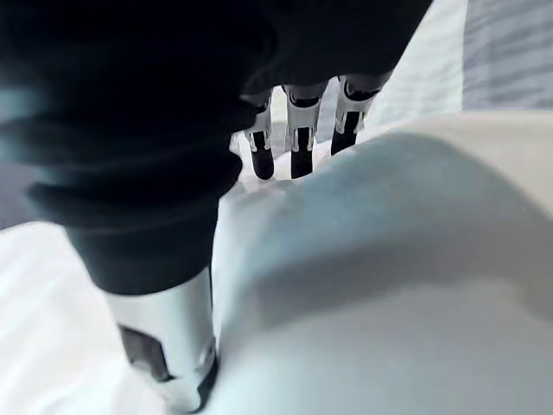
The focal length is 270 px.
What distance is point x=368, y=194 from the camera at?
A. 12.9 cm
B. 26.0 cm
A

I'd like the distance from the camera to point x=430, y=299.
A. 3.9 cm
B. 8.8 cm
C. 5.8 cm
B

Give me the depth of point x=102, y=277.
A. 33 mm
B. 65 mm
B

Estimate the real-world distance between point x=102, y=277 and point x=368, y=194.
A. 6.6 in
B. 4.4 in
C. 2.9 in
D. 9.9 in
B

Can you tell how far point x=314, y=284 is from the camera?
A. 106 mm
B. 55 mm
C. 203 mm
A

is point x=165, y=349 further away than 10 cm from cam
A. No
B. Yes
A

